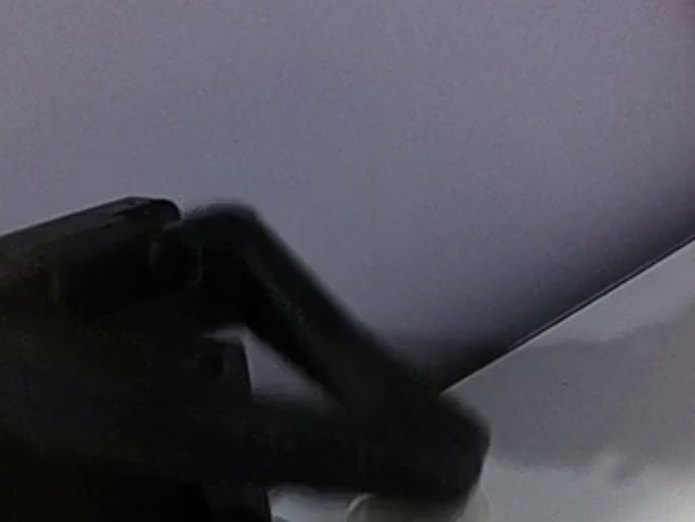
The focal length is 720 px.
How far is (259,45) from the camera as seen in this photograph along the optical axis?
22.31 inches

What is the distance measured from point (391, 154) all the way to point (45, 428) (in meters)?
0.543

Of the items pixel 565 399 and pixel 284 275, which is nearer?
pixel 284 275

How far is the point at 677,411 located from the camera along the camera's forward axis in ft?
1.567

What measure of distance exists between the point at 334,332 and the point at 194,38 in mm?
500

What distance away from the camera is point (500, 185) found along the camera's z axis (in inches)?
25.38

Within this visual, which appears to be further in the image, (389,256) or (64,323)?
(389,256)

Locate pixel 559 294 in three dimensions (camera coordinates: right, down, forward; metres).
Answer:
(0.212, 0.032, 0.697)

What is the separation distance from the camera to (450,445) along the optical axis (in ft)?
0.273

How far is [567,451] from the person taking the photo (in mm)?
505

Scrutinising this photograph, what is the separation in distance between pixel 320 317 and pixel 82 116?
51.3 cm

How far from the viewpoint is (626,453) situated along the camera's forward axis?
1.546 feet

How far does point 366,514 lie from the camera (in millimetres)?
87

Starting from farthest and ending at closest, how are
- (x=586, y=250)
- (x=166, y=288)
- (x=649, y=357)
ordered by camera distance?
1. (x=586, y=250)
2. (x=649, y=357)
3. (x=166, y=288)

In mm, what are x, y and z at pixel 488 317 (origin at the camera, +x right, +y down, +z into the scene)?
(137, 55, 692)

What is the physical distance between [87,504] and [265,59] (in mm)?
488

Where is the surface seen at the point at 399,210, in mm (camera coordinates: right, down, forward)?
(46, -45, 638)

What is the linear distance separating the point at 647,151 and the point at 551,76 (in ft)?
0.433

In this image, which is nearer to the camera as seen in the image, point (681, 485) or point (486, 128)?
point (681, 485)

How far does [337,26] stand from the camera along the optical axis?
1.871ft

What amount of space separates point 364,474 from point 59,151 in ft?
1.836

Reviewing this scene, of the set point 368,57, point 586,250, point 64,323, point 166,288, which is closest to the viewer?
point 64,323

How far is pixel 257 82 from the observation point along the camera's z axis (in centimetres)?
57.7
